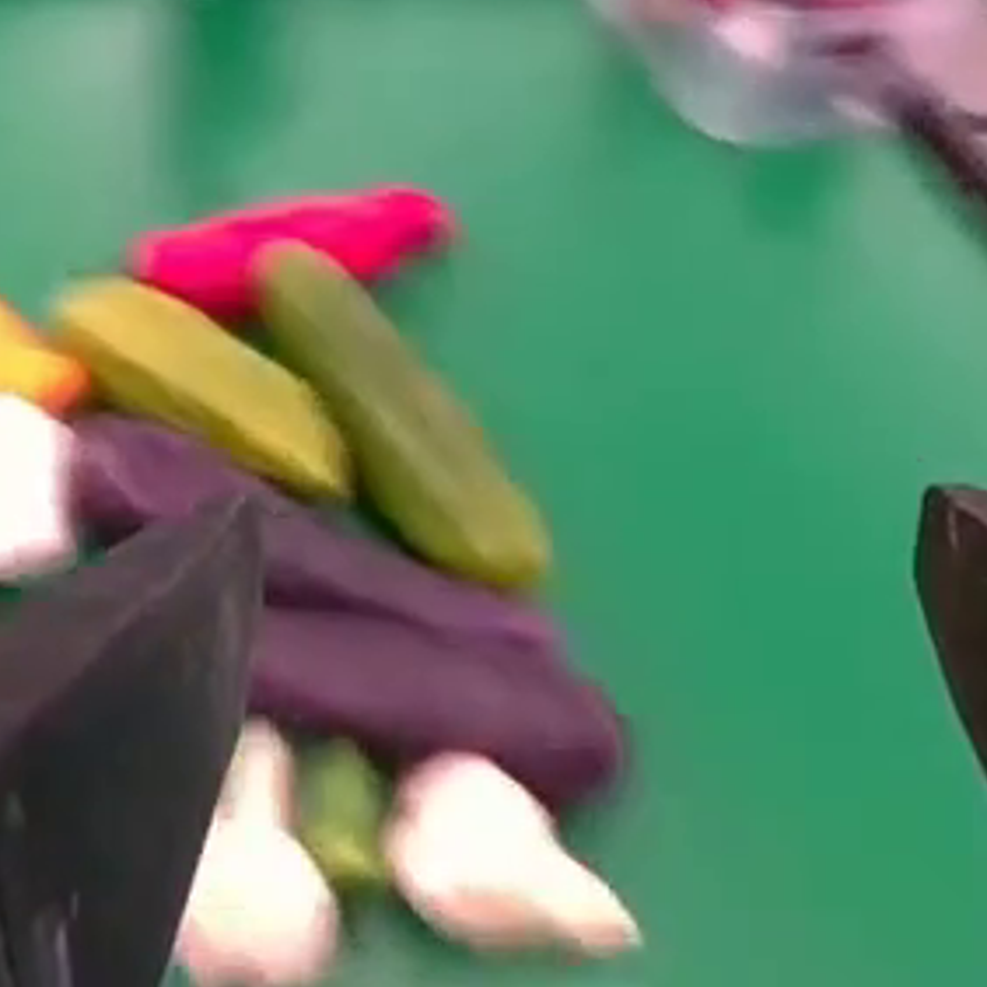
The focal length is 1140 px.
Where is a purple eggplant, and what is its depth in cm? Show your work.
Pixel: (145, 470)
Endpoints: (76, 460), (561, 650)
Size in pixels = √((561 − 76)² + (650 − 460)²) = 521 px
Real size ≈ 16.4 cm
Depth = focal length × real size ÷ size in pixels = 1140 × 16.4 ÷ 521 = 35.9 cm
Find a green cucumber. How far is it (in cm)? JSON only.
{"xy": [442, 488], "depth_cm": 37.7}
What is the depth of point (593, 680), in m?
0.370
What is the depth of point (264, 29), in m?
0.606
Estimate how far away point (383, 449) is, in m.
0.387
